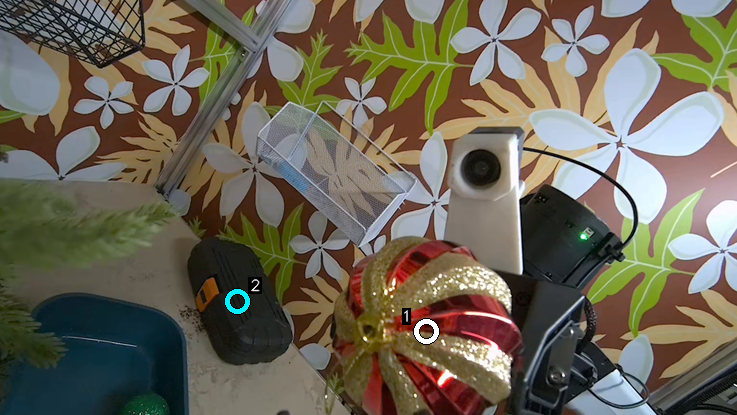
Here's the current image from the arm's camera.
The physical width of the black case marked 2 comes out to 15.5 cm.
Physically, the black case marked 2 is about 25.5 cm in length.
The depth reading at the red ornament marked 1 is 10.6 cm.
